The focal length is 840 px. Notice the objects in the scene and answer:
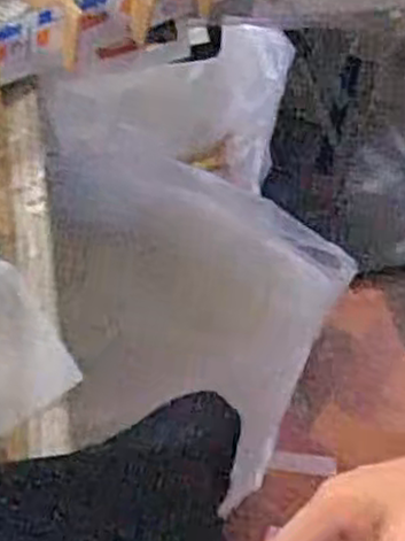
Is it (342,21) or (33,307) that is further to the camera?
(342,21)

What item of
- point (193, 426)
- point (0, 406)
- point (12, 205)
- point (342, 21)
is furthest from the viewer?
point (342, 21)

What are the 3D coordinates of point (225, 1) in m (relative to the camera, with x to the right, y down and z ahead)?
(0.026, -0.294, 0.894)

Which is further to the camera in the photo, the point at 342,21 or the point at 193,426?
the point at 342,21

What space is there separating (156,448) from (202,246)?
69.1 cm

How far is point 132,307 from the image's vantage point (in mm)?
1235

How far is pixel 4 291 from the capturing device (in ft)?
2.188

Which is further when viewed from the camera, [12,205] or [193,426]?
[12,205]

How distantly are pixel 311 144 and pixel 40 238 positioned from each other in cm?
103.0

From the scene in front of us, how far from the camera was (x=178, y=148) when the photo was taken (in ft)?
4.521

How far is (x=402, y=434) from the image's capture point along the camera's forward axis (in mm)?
1466

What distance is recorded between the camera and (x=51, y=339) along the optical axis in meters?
0.646

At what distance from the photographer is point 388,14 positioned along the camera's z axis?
0.957m

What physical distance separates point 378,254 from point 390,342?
18.7 cm

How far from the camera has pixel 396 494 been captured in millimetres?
374

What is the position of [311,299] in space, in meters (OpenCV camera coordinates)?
(0.130, 0.033, 1.026)

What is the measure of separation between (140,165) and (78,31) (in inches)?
13.95

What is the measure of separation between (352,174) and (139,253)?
0.692 m

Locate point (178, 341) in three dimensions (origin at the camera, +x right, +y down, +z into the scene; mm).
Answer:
(-35, 101, 1230)

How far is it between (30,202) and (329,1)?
17.09 inches

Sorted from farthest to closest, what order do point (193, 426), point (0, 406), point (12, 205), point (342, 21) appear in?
point (342, 21)
point (12, 205)
point (0, 406)
point (193, 426)

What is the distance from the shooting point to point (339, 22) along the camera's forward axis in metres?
0.980

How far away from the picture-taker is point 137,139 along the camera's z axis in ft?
4.397
